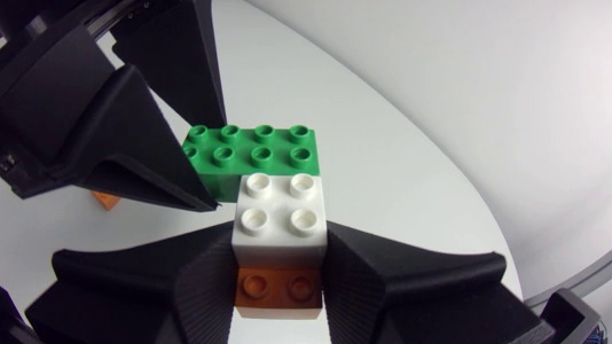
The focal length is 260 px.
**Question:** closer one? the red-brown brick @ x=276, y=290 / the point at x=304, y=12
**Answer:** red-brown brick @ x=276, y=290

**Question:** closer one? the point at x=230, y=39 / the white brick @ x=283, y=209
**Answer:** white brick @ x=283, y=209

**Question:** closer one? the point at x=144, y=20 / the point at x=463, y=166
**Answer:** point at x=144, y=20

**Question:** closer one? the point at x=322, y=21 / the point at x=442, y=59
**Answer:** point at x=442, y=59

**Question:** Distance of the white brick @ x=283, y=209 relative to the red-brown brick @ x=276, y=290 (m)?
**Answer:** 0.031

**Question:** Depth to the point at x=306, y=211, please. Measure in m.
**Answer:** 0.090

